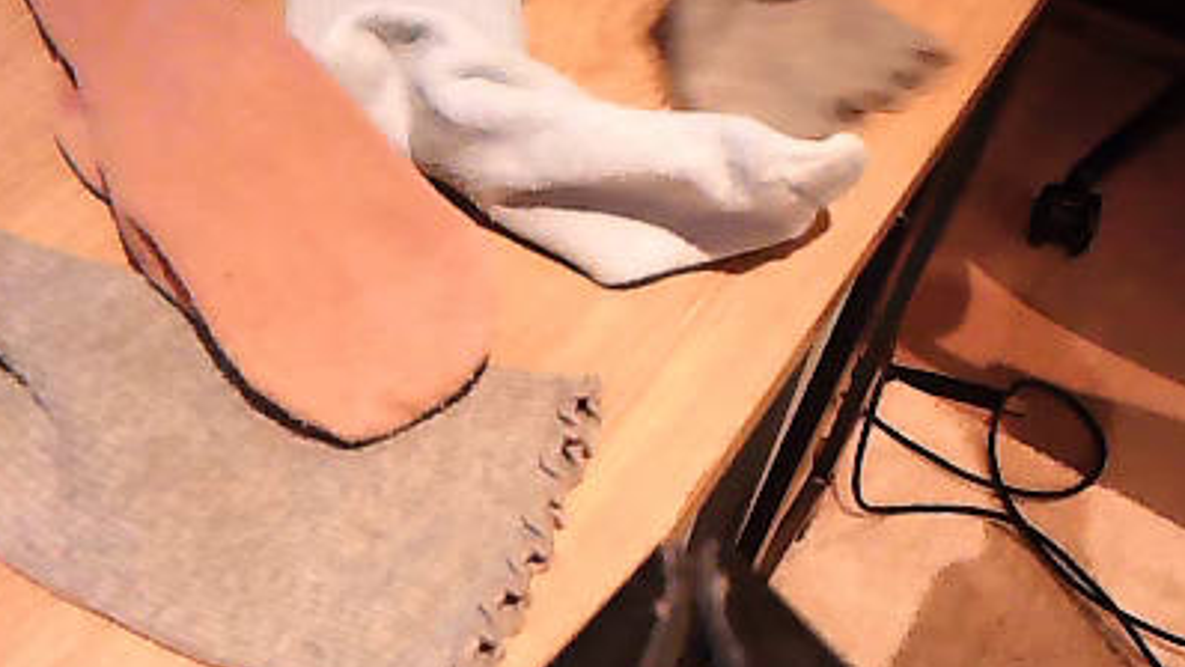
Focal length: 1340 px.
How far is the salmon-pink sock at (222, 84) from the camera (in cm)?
31.2
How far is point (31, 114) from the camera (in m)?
0.352
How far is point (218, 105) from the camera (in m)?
0.325
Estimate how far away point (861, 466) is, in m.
1.235
